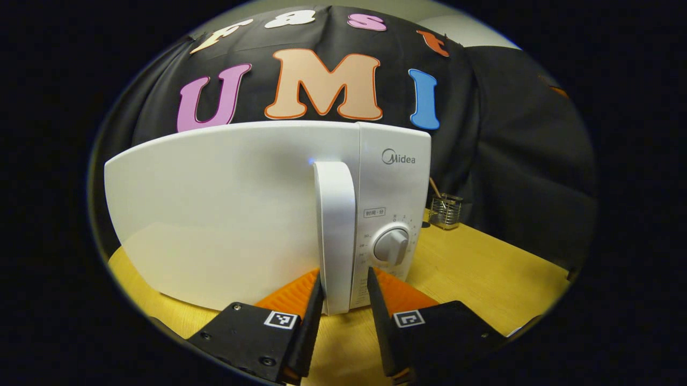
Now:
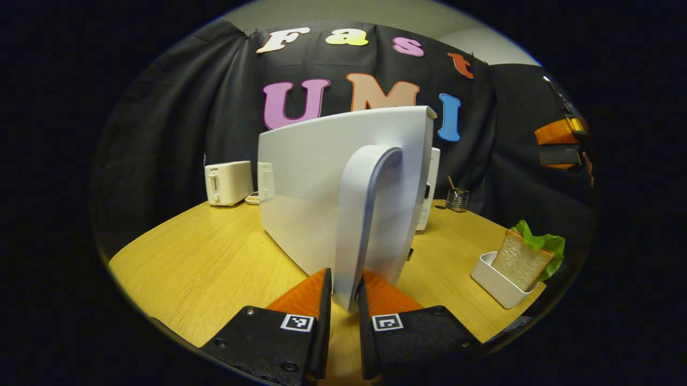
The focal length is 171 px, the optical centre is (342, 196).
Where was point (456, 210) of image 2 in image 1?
[445, 227]
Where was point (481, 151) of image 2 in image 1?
[466, 142]
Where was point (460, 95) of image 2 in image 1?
[434, 72]
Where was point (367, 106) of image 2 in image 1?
[300, 88]
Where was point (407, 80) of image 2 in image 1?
[362, 52]
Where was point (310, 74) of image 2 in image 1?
[232, 62]
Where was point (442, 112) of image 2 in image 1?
[414, 91]
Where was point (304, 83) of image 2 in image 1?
[221, 74]
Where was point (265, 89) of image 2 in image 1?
[182, 90]
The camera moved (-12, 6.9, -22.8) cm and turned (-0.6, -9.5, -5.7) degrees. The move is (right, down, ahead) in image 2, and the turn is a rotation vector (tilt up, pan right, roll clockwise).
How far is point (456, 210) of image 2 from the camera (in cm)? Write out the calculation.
In image 1: (445, 227)
Lens distortion: too large to triangulate
Depth by eye ≈ 60.6 cm
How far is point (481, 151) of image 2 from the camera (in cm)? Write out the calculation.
In image 1: (466, 142)
Lens distortion: too large to triangulate
Depth by eye ≈ 70.7 cm
